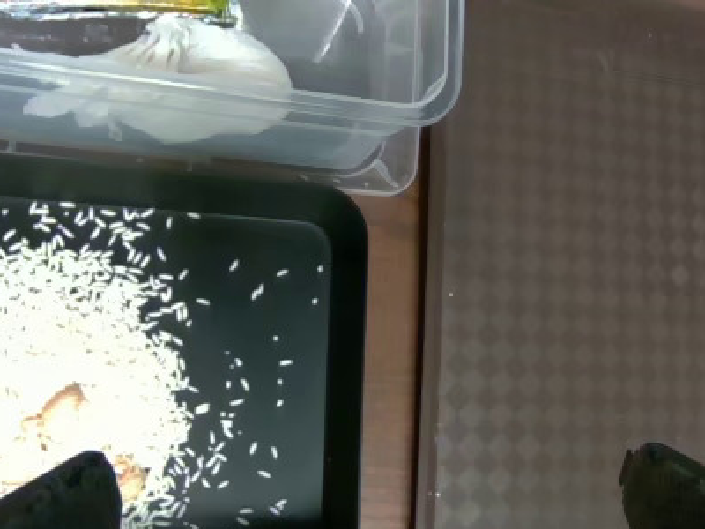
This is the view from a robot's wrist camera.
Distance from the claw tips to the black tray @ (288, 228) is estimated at 223 mm.
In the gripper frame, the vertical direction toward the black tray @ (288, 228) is down.
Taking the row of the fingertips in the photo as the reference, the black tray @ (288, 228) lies above it.
